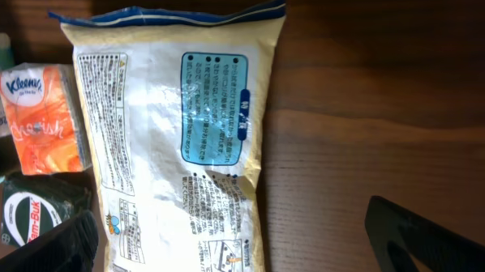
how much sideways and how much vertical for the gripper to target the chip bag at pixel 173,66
left by 1.0 in, up by 1.8 in
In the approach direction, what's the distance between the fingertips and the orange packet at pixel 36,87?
around 3.7 in
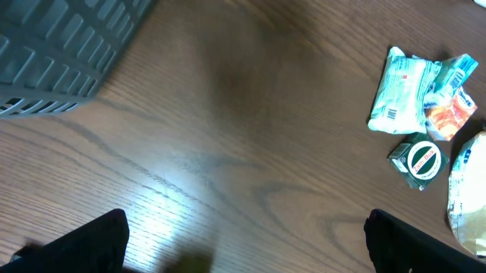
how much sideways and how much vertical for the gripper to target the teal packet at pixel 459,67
right by 11.5 in, up by 0.5 in
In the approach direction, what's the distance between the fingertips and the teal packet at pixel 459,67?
around 10.6 in
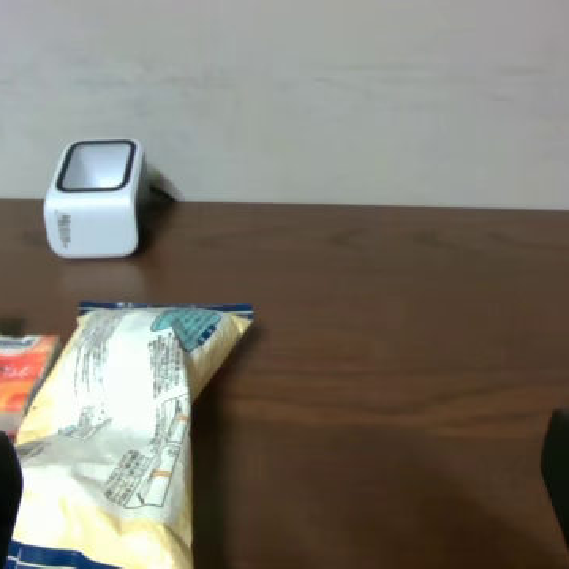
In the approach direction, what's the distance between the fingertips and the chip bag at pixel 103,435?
around 5.3 in
